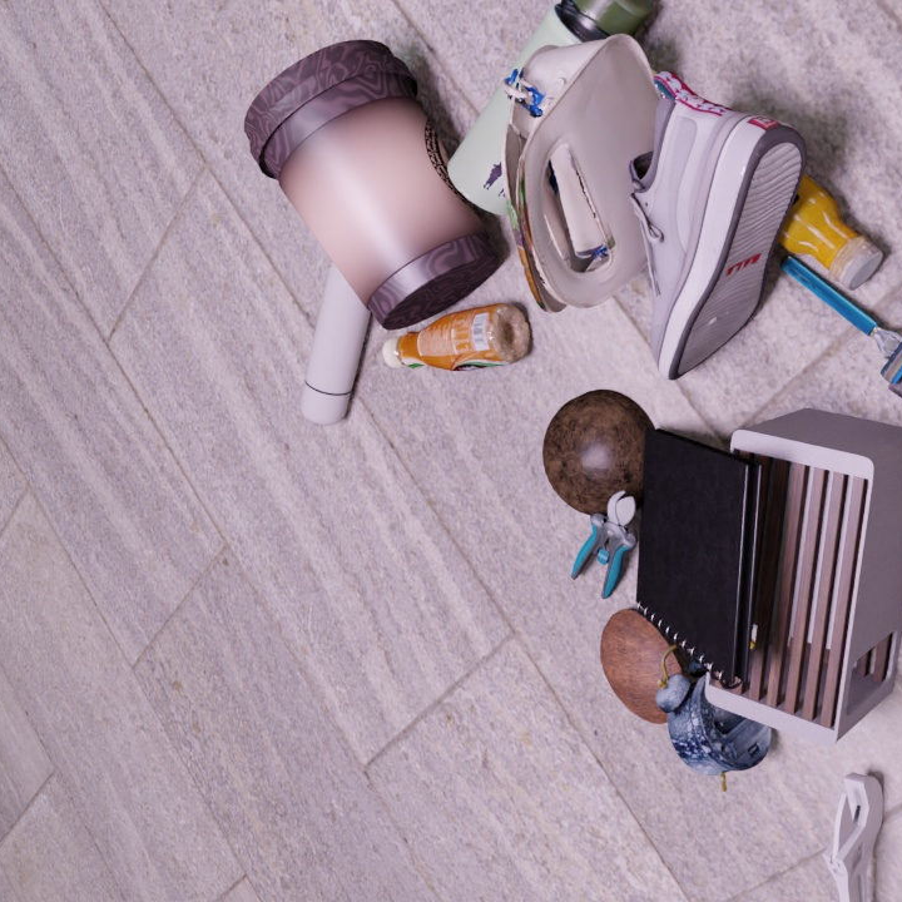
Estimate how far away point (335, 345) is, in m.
1.201
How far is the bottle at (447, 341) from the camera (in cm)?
113.5
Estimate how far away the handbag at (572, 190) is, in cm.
91.9
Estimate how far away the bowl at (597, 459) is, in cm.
106.1
